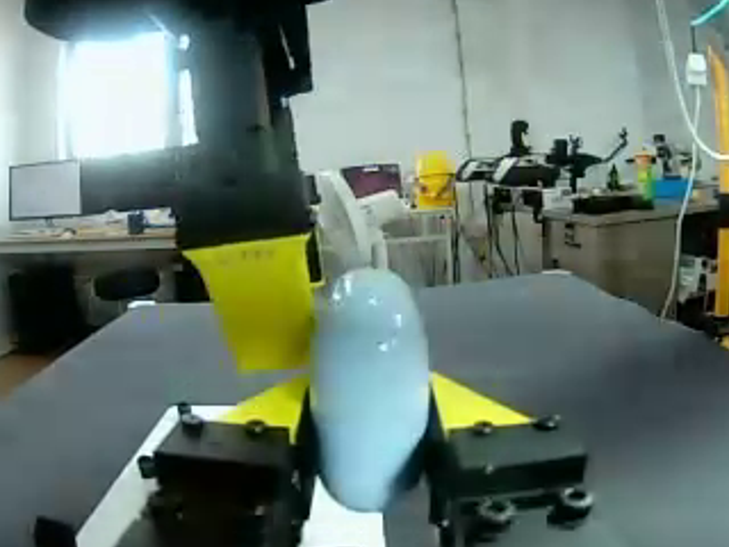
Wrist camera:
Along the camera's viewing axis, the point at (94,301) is 253.5 centimeters out.
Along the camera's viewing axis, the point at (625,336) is 43.1 centimeters out.
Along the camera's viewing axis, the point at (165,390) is 40.0 centimeters out.
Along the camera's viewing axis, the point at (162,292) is 218.6 centimeters out.
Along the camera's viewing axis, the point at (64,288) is 246.9 centimeters out.
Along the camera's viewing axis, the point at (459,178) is 216.4 centimeters out.
